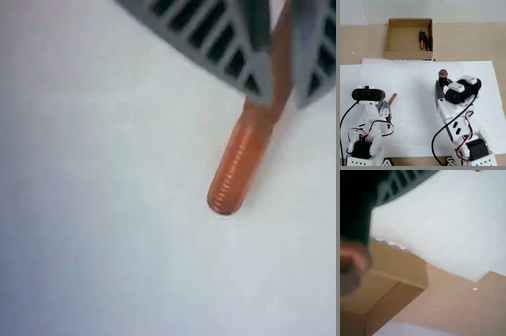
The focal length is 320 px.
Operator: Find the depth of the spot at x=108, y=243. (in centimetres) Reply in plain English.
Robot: Measured from the camera, the spot at x=108, y=243 is 16.6 cm away.
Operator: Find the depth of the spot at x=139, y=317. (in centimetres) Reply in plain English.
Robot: Measured from the camera, the spot at x=139, y=317 is 15.7 cm away.
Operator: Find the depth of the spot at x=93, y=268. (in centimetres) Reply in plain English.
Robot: Measured from the camera, the spot at x=93, y=268 is 16.2 cm away.
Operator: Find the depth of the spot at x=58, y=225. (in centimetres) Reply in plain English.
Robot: Measured from the camera, the spot at x=58, y=225 is 16.6 cm away.
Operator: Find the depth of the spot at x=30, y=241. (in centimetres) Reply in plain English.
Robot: Measured from the camera, the spot at x=30, y=241 is 16.2 cm away.
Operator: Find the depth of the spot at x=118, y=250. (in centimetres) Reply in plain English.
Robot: Measured from the camera, the spot at x=118, y=250 is 16.5 cm away.
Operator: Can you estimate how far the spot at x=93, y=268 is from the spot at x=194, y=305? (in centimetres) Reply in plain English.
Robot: The straight-line distance between the spot at x=194, y=305 and the spot at x=93, y=268 is 5.4 cm.
